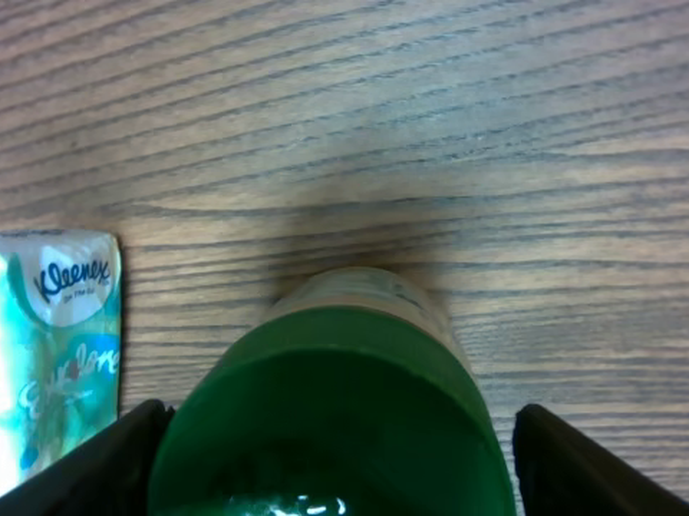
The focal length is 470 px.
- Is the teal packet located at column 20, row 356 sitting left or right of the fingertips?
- left
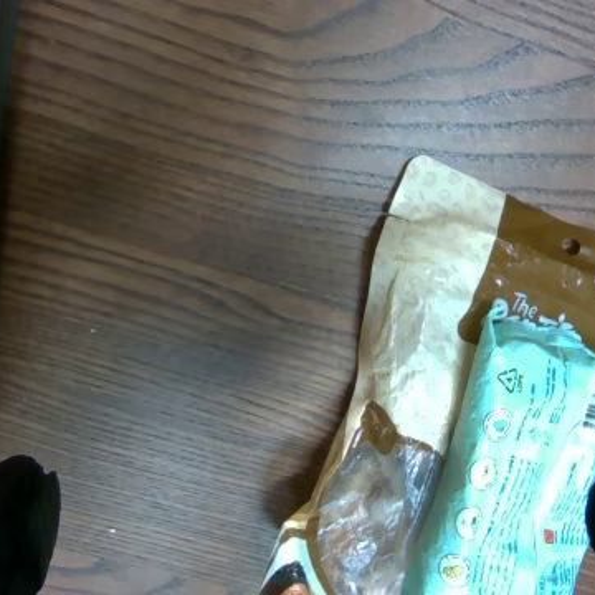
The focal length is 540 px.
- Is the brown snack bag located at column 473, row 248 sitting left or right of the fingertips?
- right
